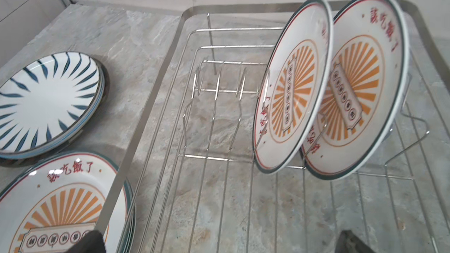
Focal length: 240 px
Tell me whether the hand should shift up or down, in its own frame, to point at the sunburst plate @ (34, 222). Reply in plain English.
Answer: In the gripper's frame, pointing straight at the sunburst plate @ (34, 222) requires the gripper to move down.
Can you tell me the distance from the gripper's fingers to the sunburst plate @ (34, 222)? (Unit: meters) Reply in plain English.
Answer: The sunburst plate @ (34, 222) lies roughly 0.322 meters from the fingertips.
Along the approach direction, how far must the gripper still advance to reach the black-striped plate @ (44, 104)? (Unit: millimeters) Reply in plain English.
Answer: In the pointing direction, the distance still to close between the jaws and the black-striped plate @ (44, 104) is 312 millimeters.
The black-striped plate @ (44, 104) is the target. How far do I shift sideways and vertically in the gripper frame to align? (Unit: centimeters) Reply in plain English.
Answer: The sideways and vertical offset from the gripper's axis to the black-striped plate @ (44, 104) is 28.7 centimeters to the left and 9.0 centimeters down.
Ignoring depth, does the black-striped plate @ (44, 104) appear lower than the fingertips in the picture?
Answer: No.
